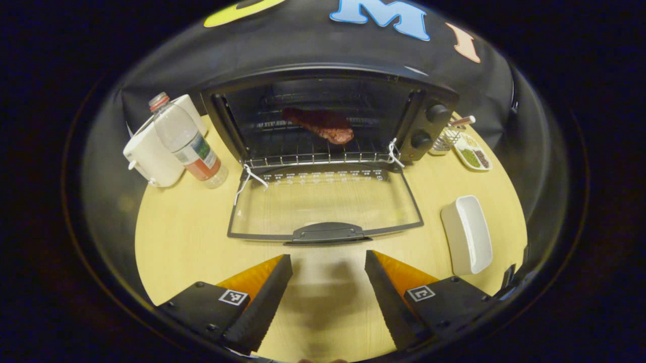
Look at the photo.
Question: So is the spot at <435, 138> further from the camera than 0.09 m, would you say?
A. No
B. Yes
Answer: B.

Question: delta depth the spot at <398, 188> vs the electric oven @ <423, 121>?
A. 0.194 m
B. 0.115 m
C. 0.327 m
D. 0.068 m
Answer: D.

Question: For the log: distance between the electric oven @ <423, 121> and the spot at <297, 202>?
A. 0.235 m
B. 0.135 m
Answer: A.

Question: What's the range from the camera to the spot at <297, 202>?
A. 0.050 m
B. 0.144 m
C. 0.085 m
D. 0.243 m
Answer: D.

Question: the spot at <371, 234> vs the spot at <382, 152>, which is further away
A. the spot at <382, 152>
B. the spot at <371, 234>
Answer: A.

